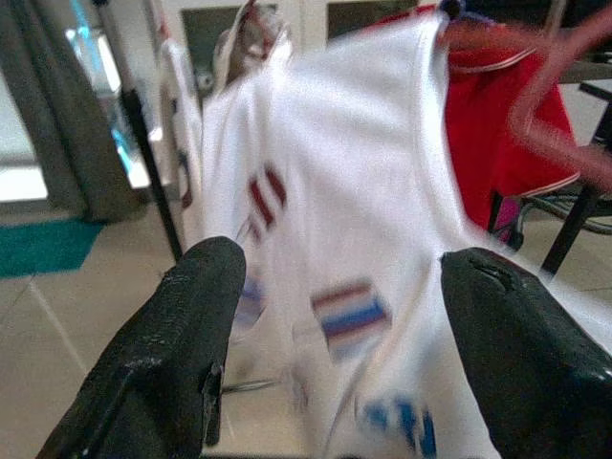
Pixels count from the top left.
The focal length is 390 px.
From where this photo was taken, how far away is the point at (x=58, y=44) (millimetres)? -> Estimated at 1075 mm.
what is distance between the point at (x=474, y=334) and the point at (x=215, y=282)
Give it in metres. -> Around 0.06 m, point to point.
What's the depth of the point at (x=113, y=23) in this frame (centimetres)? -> 52 cm, roughly.
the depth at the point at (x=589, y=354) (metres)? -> It's about 0.06 m away.
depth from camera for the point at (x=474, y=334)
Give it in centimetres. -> That's 8 cm.
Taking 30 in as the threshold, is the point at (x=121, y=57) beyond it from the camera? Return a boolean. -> false
